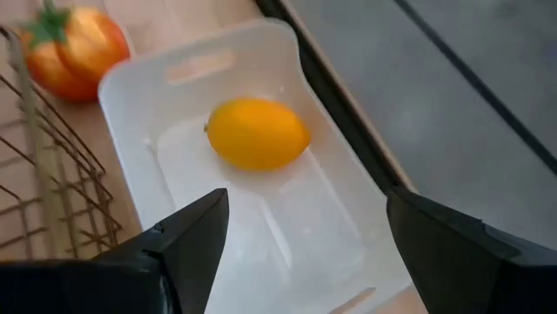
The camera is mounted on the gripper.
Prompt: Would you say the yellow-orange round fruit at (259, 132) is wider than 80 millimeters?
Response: Nope

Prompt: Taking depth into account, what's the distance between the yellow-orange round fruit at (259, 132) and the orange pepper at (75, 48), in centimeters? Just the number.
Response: 16.1

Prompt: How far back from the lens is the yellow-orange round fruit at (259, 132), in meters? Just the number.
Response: 0.204

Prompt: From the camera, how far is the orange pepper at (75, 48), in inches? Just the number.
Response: 8.7

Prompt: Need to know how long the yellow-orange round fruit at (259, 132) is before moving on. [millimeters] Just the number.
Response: 80

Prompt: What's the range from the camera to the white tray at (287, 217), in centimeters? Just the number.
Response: 23.0

